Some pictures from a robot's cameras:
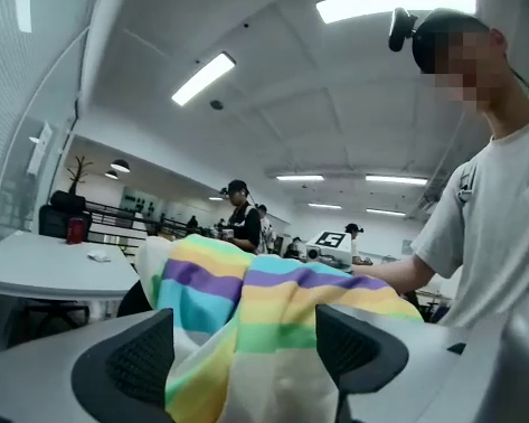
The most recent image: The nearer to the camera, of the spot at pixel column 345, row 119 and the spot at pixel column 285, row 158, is the spot at pixel column 345, row 119.
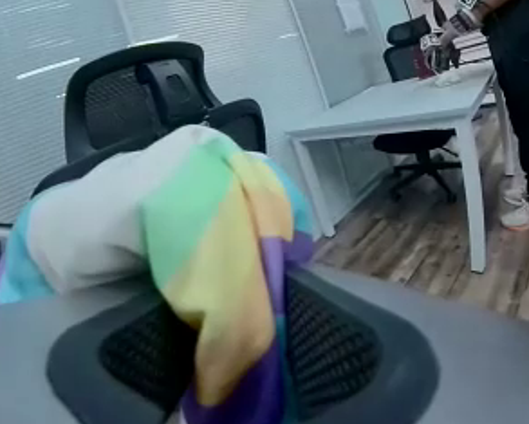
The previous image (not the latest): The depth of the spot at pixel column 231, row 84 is 2.61 m.
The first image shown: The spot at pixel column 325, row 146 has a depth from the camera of 3.85 m.
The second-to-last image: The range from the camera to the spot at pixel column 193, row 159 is 3.56 m.
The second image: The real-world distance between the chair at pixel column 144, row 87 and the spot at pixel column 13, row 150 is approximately 0.87 m.
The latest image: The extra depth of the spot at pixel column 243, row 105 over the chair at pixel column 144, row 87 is 0.13 m.
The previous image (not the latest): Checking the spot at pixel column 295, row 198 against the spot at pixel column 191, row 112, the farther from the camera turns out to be the spot at pixel column 295, row 198.
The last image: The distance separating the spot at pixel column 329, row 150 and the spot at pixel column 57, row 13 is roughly 1.68 m.
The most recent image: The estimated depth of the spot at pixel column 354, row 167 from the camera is 1.91 m.
